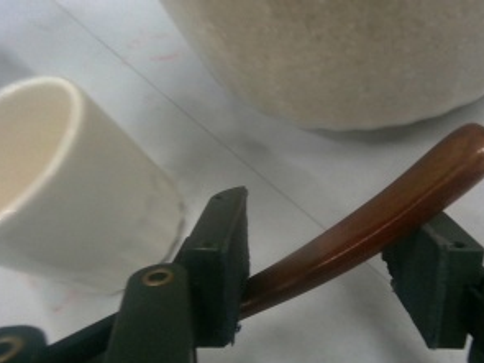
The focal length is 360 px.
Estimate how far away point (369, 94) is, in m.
0.12
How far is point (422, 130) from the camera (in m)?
0.15
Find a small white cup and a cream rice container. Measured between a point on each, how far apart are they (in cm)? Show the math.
Small white cup: pixel (43, 179), depth: about 9.8 cm
Cream rice container: pixel (373, 56), depth: about 10.1 cm
Gap across the image: about 9.9 cm
Depth gap = 10.1 - 9.8 = 0.3 cm
Distance = sqrt(gap across the image^2 + depth gap^2) = sqrt(9.9^2 + 0.3^2) = 9.9 cm
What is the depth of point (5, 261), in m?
0.11
